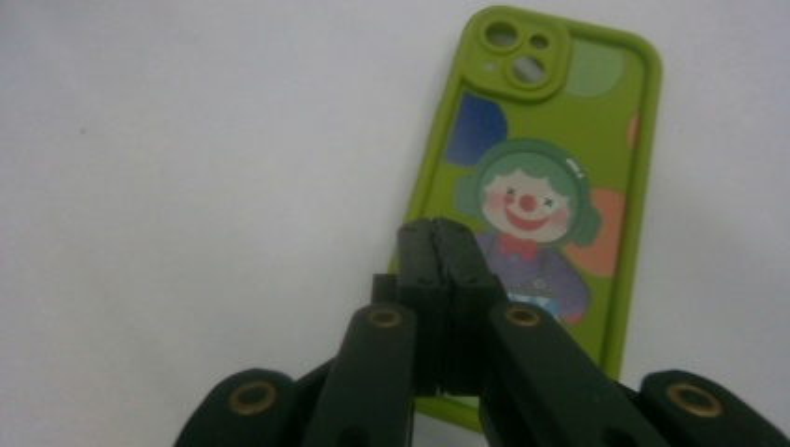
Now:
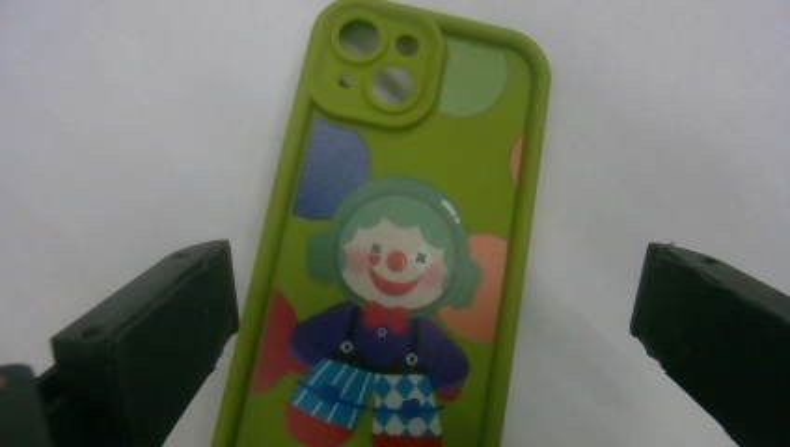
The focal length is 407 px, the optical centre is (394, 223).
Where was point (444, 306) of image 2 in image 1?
[568, 243]
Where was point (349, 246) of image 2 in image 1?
[488, 188]
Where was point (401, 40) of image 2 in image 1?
[534, 38]
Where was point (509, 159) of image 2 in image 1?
[626, 131]
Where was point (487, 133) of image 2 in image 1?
[606, 110]
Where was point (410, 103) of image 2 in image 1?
[541, 83]
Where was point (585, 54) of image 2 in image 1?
[689, 61]
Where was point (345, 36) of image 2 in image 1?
[490, 33]
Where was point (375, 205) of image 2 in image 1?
[511, 158]
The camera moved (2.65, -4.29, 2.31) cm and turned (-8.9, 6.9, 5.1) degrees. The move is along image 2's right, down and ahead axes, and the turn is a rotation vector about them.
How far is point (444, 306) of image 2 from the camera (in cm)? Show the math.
In image 1: (568, 243)
Lens distortion: small
Without the rotation = (568, 243) rotated by (8.9, -6.9, -5.1) degrees = (512, 167)
Disparity in y = 167 - 306 = -139 px
Pixels from centre = 167 - 223 = -56 px
Depth = (focal length * move down - pixels from centre * move ahead) / disparity = (407 * (-4.29) - (-56) * 2.31) / (-139) = (-1746.03 - (-129.36)) / (-139) = -1616.67 / (-139) = 11.6 cm
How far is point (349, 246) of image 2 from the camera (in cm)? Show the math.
In image 1: (488, 188)
Lens distortion: small
Without the rotation = (488, 188) rotated by (8.9, -6.9, -5.1) degrees = (433, 118)
Disparity in y = 118 - 246 = -128 px
Pixels from centre = 118 - 223 = -105 px
Depth = (focal length * move down - pixels from centre * move ahead) / disparity = (407 * (-4.29) - (-105) * 2.31) / (-128) = (-1746.03 - (-242.55)) / (-128) = -1503.48 / (-128) = 11.7 cm
